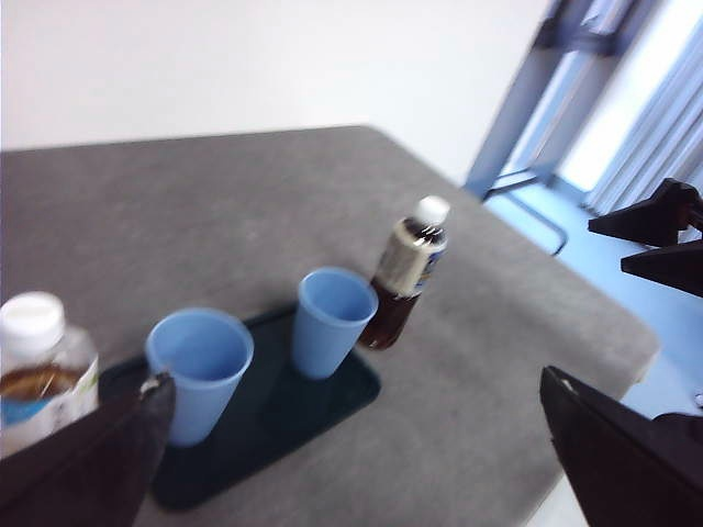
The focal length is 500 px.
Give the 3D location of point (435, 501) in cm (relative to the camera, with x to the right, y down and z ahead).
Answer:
(7.6, 24.0, 50.7)

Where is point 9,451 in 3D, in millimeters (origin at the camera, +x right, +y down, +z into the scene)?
(-213, 114, 303)

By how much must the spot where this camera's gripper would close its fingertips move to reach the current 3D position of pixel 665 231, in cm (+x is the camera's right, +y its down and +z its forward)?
(24.6, -5.6, 28.3)

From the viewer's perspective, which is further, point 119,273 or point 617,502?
point 119,273

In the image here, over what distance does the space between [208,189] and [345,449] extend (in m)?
0.472

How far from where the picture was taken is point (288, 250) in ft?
2.429

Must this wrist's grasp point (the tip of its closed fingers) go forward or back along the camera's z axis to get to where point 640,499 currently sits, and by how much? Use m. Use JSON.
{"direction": "back", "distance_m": 0.039}

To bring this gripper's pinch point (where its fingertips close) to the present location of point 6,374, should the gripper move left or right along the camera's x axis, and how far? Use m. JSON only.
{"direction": "left", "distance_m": 0.197}

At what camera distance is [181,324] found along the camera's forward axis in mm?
439

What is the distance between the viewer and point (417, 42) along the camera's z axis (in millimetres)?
1185

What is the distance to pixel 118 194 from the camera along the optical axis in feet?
2.320

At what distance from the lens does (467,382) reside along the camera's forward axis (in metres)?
0.652

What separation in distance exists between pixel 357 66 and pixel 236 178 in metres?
0.430

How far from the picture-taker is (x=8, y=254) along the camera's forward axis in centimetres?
56.5

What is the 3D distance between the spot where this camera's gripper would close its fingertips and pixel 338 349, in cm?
41.8

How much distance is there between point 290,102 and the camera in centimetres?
101.9

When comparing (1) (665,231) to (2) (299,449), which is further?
(2) (299,449)

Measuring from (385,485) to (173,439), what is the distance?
0.687 ft

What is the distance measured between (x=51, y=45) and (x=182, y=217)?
0.894ft

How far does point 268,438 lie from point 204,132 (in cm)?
62.6

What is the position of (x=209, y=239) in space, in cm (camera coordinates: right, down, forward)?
(-21.1, -3.4, 69.9)

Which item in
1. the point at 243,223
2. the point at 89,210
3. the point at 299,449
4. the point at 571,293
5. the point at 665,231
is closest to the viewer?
the point at 665,231

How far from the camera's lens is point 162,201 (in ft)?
2.391

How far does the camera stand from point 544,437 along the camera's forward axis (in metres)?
0.622

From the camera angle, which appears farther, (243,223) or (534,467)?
(243,223)

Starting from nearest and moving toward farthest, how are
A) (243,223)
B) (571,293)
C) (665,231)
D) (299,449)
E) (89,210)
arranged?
1. (665,231)
2. (299,449)
3. (89,210)
4. (243,223)
5. (571,293)

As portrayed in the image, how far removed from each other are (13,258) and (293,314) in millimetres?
322
